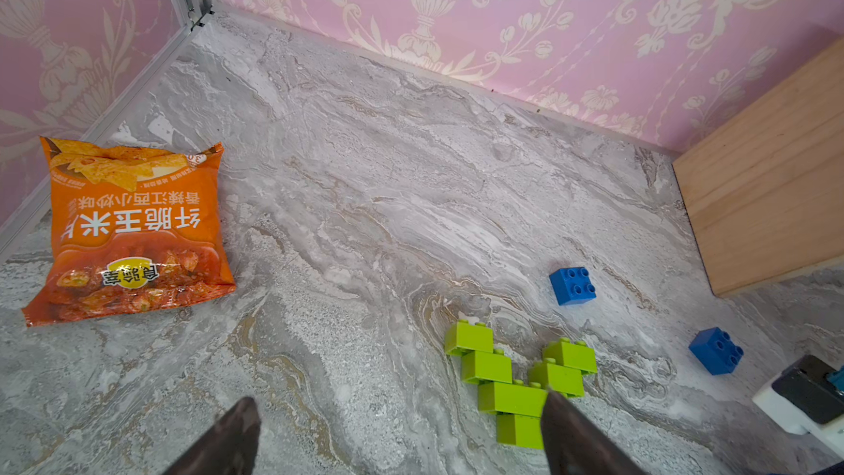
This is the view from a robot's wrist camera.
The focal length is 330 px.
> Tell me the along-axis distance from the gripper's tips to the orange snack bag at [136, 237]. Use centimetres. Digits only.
14.8
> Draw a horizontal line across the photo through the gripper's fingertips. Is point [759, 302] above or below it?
above
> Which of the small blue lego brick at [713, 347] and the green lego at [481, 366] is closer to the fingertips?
green lego
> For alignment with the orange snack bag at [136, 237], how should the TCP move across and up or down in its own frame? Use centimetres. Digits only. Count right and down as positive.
(-19.5, 2.8)
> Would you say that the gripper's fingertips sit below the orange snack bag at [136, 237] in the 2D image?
yes
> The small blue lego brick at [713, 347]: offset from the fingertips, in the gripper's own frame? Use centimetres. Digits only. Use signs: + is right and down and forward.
(31.7, 16.6, 18.0)
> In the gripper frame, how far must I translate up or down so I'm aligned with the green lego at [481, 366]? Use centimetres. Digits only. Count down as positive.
12.4
